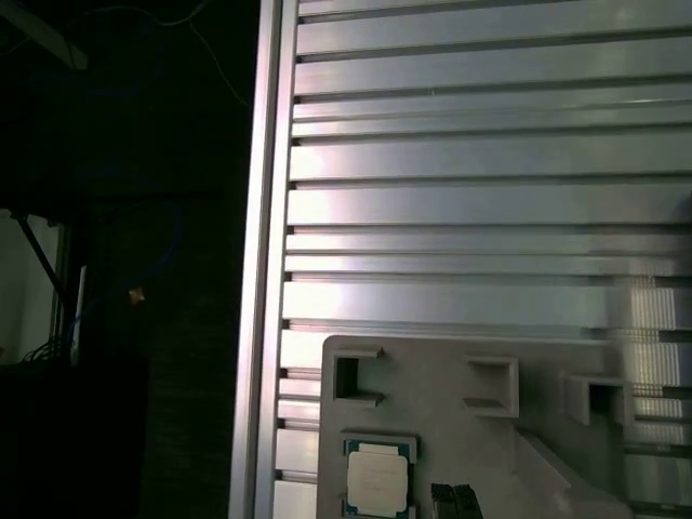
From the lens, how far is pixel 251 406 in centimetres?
34.0

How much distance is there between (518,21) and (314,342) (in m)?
0.309

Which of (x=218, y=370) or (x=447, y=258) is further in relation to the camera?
(x=218, y=370)

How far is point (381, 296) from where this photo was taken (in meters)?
0.345

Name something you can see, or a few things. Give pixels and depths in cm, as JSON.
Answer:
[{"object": "slatted metal table", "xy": [487, 162], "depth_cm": 34.1}]

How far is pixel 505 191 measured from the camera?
0.339m

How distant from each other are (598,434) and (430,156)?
0.820 feet

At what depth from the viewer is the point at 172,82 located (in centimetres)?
133.1

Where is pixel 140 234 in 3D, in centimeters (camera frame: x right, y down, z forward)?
(-62.1, -9.6, 129.3)

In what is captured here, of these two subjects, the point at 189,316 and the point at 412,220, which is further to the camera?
the point at 189,316

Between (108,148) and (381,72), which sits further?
(108,148)

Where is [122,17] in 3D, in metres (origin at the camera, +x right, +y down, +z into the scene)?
(-0.709, -0.792, 1.352)

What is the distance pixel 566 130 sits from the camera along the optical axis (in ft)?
1.108

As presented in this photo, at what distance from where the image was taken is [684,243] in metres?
0.328

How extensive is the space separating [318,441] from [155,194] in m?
1.162

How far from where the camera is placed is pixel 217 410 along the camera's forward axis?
49.09 inches

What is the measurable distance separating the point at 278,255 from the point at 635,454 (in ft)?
1.032

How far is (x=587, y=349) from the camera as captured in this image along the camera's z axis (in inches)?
12.92
